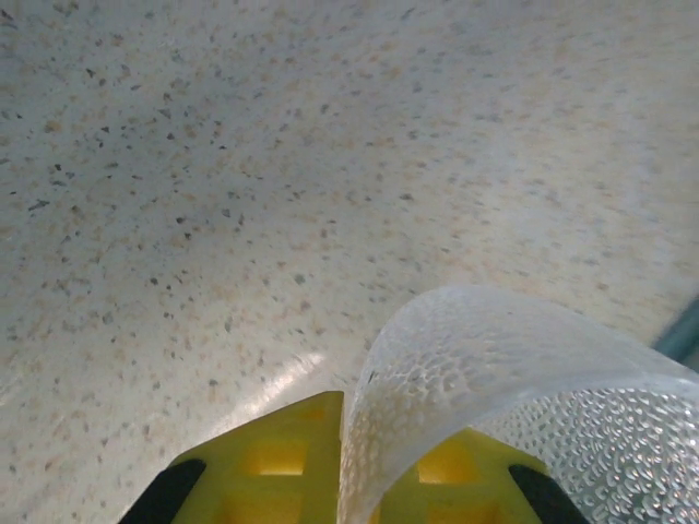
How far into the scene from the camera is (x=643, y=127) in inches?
7.74

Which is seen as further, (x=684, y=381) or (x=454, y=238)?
(x=454, y=238)

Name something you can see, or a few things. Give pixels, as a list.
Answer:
- clear cup (492, 371)

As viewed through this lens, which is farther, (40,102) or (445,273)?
(445,273)

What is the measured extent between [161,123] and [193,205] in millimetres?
26

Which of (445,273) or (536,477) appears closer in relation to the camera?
(536,477)

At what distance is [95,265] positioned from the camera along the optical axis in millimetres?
128

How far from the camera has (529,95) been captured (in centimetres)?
17.2

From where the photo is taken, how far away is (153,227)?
0.132 metres

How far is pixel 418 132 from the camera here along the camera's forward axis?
15.8 centimetres

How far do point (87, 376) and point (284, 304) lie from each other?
6.5 centimetres

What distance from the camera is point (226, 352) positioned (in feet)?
0.480

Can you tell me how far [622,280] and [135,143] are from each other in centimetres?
21.9

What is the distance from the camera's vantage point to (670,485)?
3.51 inches

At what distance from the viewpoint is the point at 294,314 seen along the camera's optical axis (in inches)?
6.00

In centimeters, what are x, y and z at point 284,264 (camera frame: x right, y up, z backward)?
(-2.3, -0.1, -14.8)

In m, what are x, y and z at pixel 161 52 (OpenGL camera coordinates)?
(-0.056, 0.062, -0.125)

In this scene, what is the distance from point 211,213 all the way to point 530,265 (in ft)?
0.440
